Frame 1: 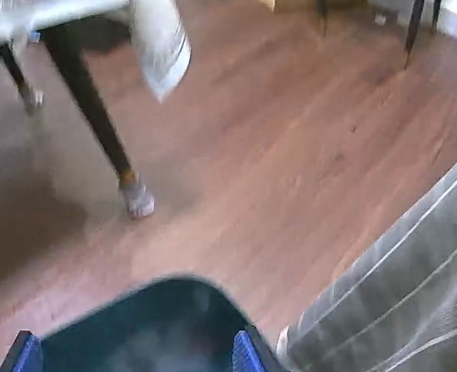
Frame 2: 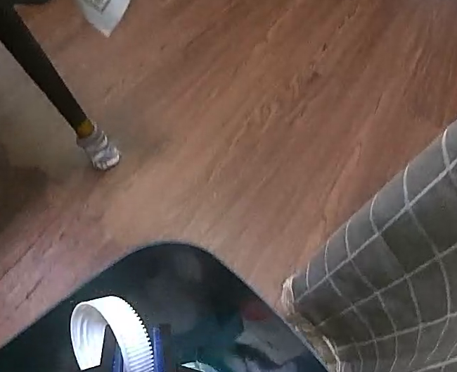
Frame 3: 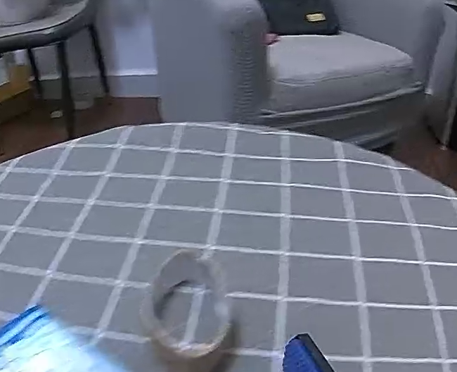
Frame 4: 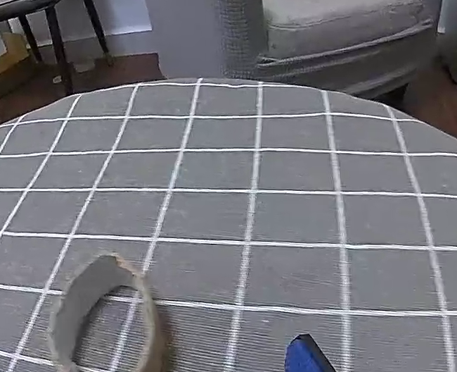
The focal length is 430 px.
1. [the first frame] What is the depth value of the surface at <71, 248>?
0.760 metres
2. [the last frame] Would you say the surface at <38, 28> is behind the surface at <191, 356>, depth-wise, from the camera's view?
yep
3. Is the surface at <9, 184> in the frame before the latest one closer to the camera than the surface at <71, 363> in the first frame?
yep
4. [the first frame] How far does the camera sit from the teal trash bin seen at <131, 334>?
0.412 metres
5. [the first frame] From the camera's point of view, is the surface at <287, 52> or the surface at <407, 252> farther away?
the surface at <287, 52>
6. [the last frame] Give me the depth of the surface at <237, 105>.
0.264 metres
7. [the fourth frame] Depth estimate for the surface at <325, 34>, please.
0.839 metres
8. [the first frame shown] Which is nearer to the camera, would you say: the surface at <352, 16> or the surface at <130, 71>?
the surface at <130, 71>
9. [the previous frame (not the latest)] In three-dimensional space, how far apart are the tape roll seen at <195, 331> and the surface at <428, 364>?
0.112 metres
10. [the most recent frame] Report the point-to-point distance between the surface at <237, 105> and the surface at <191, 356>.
0.163 metres
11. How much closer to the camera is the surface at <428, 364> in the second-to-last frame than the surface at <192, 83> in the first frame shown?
0.994 metres
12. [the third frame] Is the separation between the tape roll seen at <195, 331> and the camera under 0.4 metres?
yep
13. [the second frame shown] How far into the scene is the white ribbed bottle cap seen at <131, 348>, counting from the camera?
0.109 metres
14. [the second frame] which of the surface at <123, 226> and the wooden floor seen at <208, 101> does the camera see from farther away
the wooden floor seen at <208, 101>
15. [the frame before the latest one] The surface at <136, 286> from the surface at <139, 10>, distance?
1.524 metres
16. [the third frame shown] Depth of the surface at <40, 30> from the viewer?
1.121 metres
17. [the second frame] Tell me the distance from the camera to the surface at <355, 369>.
0.350 metres
